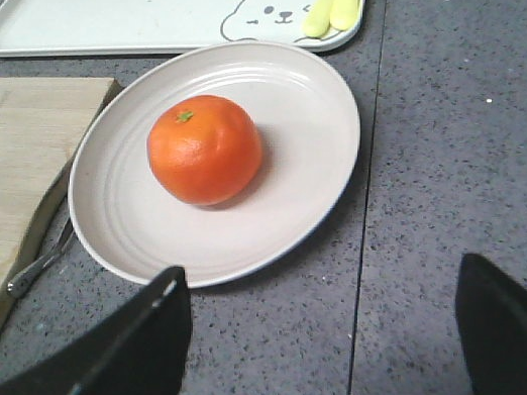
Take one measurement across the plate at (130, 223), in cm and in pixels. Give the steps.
True size: about 19.4 cm
Edge pixels: (81, 242), (348, 86)
Apparent size = sqrt((348 - 81)^2 + (242 - 86)^2) = 309 px
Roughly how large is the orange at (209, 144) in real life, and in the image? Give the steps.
True size: about 6.8 cm
Edge pixels: (166, 188), (243, 110)
Apparent size = sqrt((243 - 166)^2 + (188 - 110)^2) = 110 px
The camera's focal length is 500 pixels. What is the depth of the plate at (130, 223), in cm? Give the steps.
Distance = focal length * true size / apparent size = 500 * 19.4 / 309 = 31.4 cm
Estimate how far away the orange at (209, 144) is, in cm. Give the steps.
Distance = focal length * true size / apparent size = 500 * 6.8 / 110 = 30.9 cm
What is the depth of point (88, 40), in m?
0.47
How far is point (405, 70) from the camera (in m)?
0.38
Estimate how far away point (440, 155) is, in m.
0.33
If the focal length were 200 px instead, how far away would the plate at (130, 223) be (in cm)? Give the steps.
Distance = focal length * true size / apparent size = 200 * 19.4 / 309 = 12.6 cm
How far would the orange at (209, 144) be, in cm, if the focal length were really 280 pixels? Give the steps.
Distance = focal length * true size / apparent size = 280 * 6.8 / 110 = 17.3 cm
